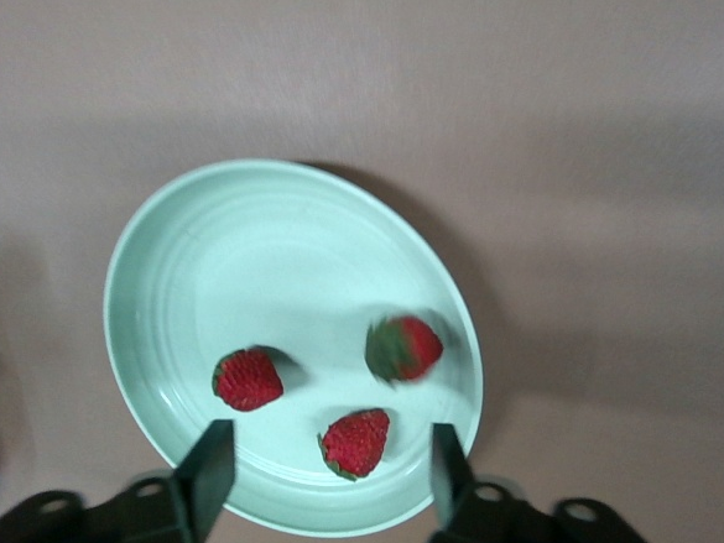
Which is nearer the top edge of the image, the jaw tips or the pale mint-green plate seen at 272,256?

the pale mint-green plate seen at 272,256

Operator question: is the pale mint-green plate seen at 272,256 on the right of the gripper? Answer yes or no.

no

